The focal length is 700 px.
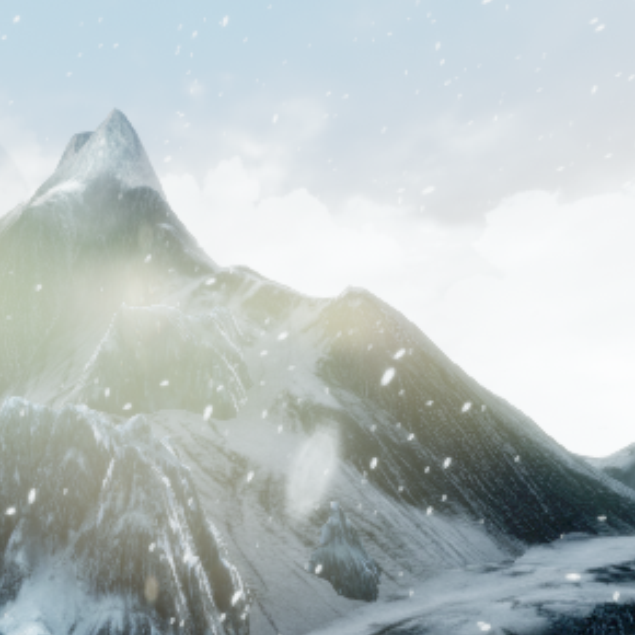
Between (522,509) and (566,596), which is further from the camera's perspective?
(522,509)

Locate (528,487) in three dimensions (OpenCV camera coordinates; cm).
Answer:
(652, 541, 2306)

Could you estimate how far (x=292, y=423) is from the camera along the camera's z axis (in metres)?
22.3

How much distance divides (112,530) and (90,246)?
31.5 metres

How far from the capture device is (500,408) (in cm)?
2718

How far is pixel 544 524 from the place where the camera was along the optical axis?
21.9 metres

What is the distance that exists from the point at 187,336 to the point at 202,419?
152 inches

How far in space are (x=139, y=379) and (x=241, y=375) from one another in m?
3.74

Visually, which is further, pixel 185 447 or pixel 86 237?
pixel 86 237

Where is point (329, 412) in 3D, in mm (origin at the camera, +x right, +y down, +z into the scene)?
(270, 3112, 22718)

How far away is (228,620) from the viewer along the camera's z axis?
13727mm

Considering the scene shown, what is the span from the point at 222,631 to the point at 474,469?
11516 millimetres

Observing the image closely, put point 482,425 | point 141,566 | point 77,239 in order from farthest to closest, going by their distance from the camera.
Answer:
point 77,239, point 482,425, point 141,566

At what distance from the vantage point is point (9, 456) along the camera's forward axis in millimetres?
15144

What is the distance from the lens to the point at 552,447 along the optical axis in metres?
26.0

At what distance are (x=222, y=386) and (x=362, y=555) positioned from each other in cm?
818

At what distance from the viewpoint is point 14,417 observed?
16.0m

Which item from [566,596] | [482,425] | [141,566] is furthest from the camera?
[482,425]

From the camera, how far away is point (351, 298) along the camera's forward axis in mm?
28412

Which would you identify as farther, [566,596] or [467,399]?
[467,399]

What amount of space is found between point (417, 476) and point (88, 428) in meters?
9.94

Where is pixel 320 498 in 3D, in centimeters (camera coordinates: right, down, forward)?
(-1, 482, 1871)

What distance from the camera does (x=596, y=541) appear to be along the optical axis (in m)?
20.7
